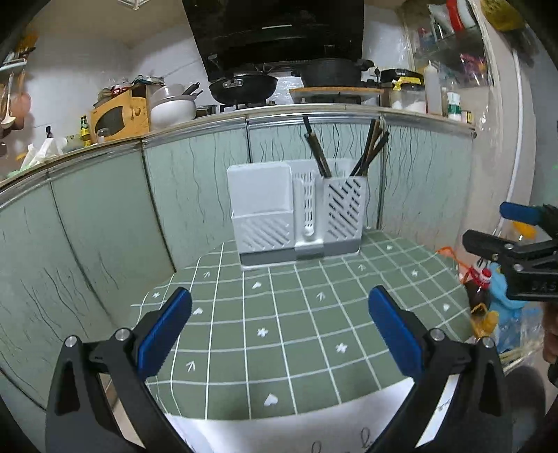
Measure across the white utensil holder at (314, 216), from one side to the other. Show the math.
True size ≈ 18.8 cm
Opposite edges: (295, 160), (305, 258)
Apparent size = √((305 − 295)² + (258 − 160)²) = 99 px
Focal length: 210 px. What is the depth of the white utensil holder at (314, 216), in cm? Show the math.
Distance = focal length × true size / apparent size = 210 × 18.8 / 99 = 39.9 cm
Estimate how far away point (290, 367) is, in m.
0.218
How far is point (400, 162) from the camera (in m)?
0.619
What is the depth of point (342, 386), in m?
0.186
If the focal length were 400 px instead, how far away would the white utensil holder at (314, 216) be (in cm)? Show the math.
Distance = focal length × true size / apparent size = 400 × 18.8 / 99 = 76.0 cm
